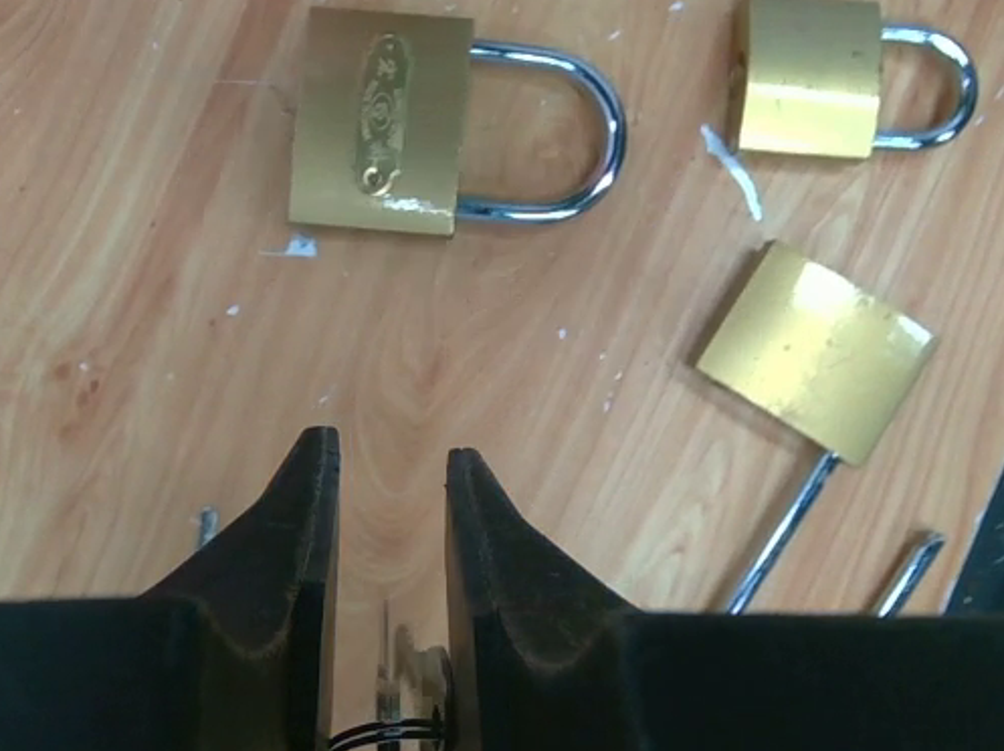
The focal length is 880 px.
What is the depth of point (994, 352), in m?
0.263
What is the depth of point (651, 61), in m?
0.271
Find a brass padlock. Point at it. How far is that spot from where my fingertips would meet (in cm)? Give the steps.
Where the fingertips would meet: pixel (409, 459), depth ≈ 14.9 cm
Brass padlock: pixel (811, 39), depth ≈ 25.3 cm
Ahead = object depth - fingertip depth = 25.3 - 14.9 = 10.4 cm
Right of the fingertips ≈ 11.7 cm
Down from the fingertips ≈ -10.9 cm
Distance = sqrt(ahead^2 + right^2 + down^2) = sqrt(10.4^2 + 11.7^2 + (-10.9)^2) = 19.1 cm
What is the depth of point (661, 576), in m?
0.265
